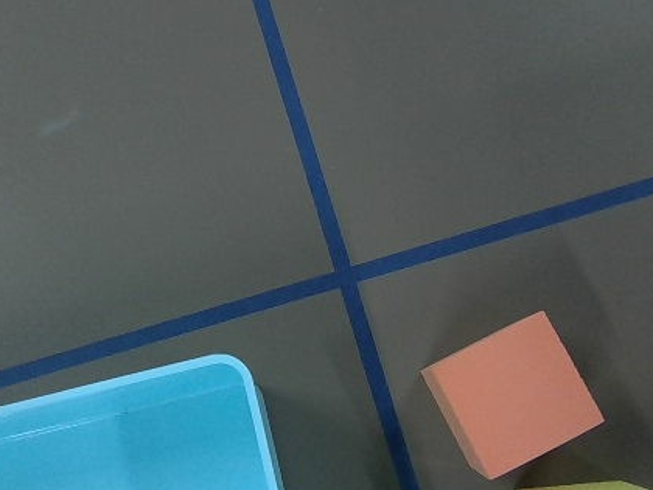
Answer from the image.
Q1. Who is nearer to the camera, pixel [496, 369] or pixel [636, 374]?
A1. pixel [496, 369]

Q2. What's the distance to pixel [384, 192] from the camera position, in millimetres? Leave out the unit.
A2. 432

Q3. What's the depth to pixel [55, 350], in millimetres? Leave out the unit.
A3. 420

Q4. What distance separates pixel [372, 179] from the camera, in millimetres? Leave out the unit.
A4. 434

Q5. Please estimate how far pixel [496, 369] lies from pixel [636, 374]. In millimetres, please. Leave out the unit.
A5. 106

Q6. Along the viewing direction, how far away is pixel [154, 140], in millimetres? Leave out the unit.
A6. 442

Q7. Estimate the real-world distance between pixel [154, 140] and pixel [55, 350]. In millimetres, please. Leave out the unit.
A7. 140

